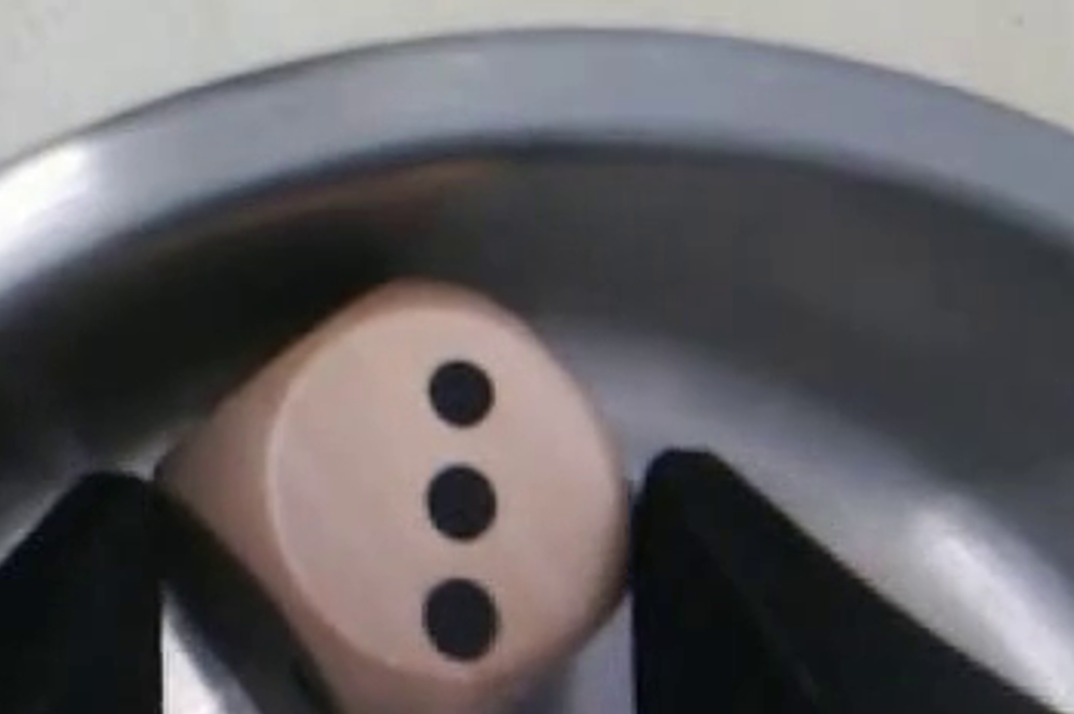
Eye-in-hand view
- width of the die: 2.9 cm
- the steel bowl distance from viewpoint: 12.9 cm
